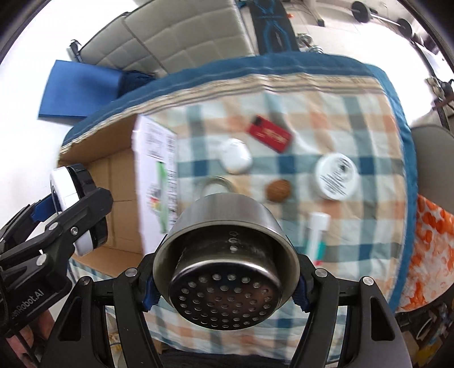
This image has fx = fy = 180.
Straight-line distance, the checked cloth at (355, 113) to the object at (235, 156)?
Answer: approx. 19.2 centimetres
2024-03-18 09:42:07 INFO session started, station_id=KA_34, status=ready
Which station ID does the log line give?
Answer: The station ID is KA_34.
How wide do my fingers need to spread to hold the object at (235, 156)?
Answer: approx. 4.4 centimetres
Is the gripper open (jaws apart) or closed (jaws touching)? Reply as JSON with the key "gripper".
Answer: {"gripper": "open"}
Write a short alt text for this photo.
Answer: Small objects and an open box on a patchwork quilt, seen past black gripper parts.
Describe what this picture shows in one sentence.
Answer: A camera looks down on a plaid and floral quilt holding several small items, with an open box to the left and black gripper parts around a shiny rounded object in the foreground.
